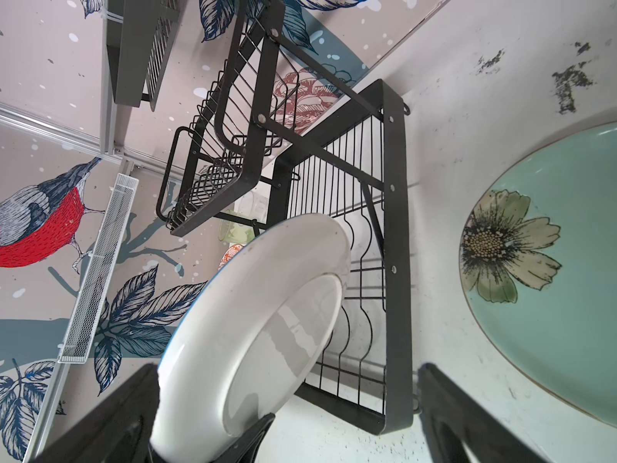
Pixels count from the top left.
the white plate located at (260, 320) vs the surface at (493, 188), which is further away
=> The surface at (493, 188).
